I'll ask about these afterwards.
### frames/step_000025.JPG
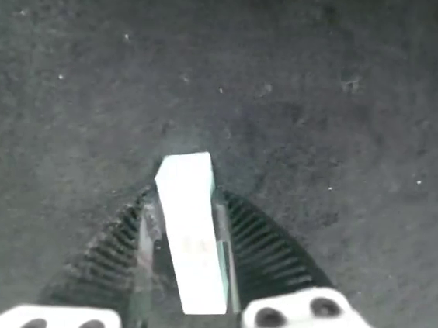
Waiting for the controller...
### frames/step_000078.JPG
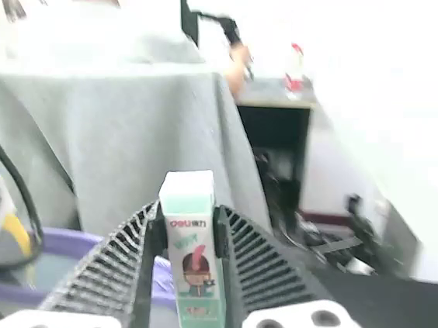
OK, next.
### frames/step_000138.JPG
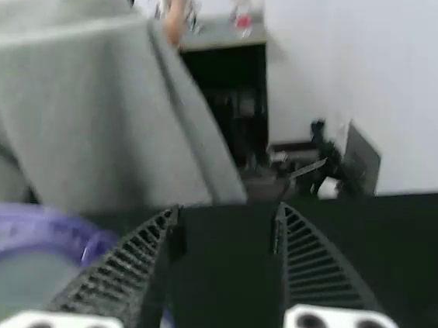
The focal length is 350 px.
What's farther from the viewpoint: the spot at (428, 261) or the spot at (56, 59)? the spot at (56, 59)
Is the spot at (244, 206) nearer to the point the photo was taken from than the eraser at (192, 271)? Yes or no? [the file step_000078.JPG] no
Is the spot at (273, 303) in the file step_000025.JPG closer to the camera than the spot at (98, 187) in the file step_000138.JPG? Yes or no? yes
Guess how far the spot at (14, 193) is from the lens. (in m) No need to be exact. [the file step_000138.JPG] 0.61 m
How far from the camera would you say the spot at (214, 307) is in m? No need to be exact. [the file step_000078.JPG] 0.15 m
